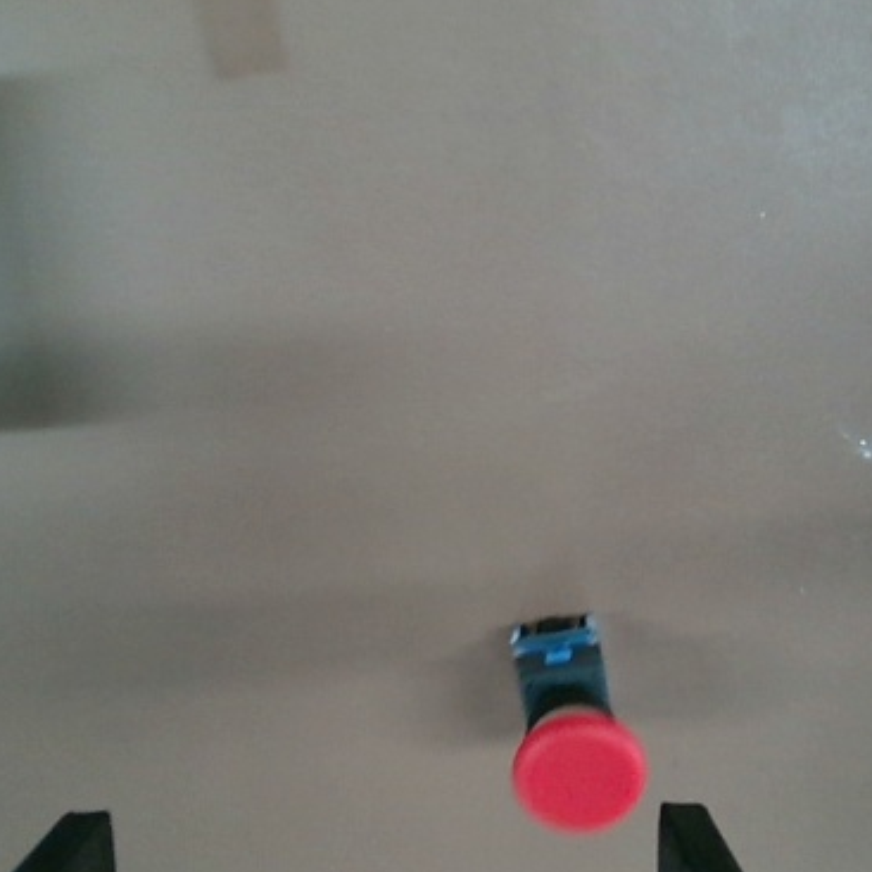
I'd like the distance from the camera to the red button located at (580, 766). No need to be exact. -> 10 in
